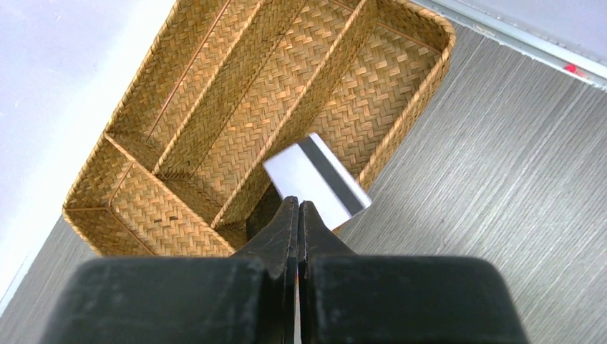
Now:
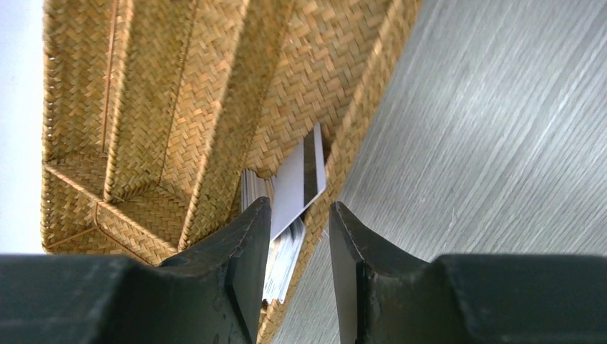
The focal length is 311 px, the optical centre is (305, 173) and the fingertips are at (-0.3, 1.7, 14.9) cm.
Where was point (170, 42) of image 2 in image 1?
[248, 68]
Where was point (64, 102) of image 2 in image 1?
[141, 90]
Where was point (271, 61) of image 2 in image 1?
[324, 99]
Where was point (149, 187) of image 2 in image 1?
[184, 177]
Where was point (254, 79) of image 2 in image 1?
[311, 107]
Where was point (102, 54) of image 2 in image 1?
[182, 65]
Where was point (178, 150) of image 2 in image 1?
[220, 153]
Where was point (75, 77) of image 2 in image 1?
[158, 74]
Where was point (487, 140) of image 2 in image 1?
[472, 186]
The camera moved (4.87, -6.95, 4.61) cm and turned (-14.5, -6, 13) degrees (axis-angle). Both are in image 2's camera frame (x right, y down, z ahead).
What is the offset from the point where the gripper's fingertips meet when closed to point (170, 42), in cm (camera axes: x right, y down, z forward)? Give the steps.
Match in image 1: (248, 68)
Lens distortion: small
With the camera's turn undone = (248, 68) rotated by (14.5, 6, -13) degrees = (242, -12)
Disparity in x = 242 - 170 = 72 px
Pixels from centre = 242 - 305 = -63 px
Depth = (focal length × move right - pixels from centre × move ahead) / disparity = (311 × 4.87 - (-63) × 4.61) / 72 = (1514.57 - (-290.43)) / 72 = 1805 / 72 = 25.1 cm
Right of the camera ≈ -11.0 cm
Down from the camera ≈ -10.6 cm
Offset = (right, down, depth) - fingertips = (-11.0, -10.6, 25.1) - (-0.3, 1.7, 14.9) = (-10.7, -12.3, 10.2) cm
Between the fingers? no
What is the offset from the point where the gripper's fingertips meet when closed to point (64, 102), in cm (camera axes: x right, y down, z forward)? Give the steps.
Match in image 1: (141, 90)
Lens distortion: small
With the camera's turn undone = (141, 90) rotated by (14.5, 6, -13) degrees = (145, 44)
Disparity in x = 145 - 64 = 81 px
Pixels from centre = 145 - 305 = -160 px
Depth = (focal length × move right - pixels from centre × move ahead) / disparity = (311 × 4.87 - (-160) × 4.61) / 81 = (1514.57 - (-737.6)) / 81 = 2252.17 / 81 = 27.8 cm
Right of the camera ≈ -21.9 cm
Down from the camera ≈ -6.4 cm
Offset = (right, down, depth) - fingertips = (-21.9, -6.4, 27.8) - (-0.3, 1.7, 14.9) = (-21.6, -8.1, 12.9) cm
Between the fingers? no
